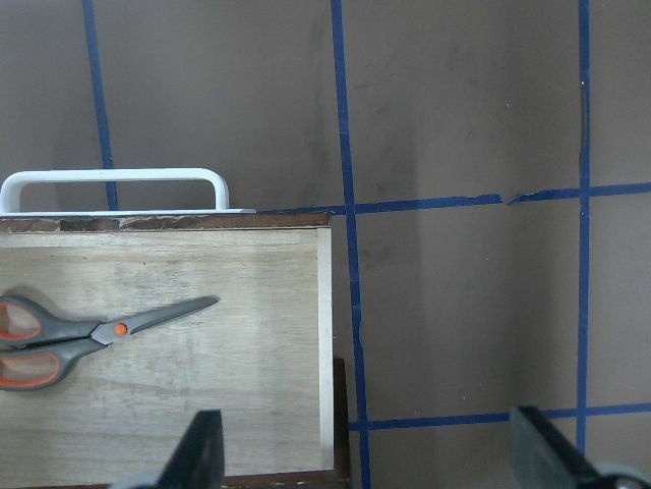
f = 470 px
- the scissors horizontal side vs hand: Left.
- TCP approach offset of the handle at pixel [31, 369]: 0.22m.
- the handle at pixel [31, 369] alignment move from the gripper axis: Left by 0.26m and down by 0.06m.
